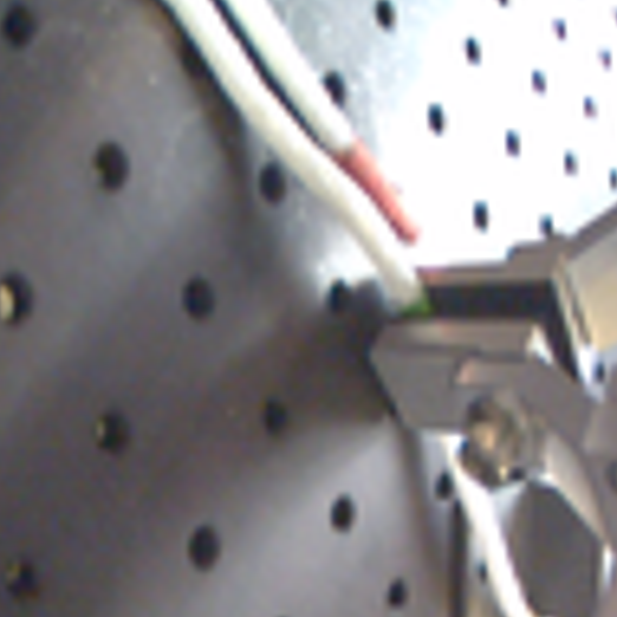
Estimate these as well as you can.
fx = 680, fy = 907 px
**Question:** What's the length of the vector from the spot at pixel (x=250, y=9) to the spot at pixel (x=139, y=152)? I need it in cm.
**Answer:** 3.1

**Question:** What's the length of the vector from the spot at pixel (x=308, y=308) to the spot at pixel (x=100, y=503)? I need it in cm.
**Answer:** 5.3

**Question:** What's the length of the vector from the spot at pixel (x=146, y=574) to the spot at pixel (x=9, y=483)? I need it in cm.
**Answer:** 2.8

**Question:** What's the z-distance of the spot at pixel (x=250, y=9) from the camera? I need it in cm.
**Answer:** 12.8

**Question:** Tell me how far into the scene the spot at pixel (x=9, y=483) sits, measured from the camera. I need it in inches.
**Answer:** 4.0

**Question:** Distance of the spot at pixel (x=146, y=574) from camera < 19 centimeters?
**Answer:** Yes

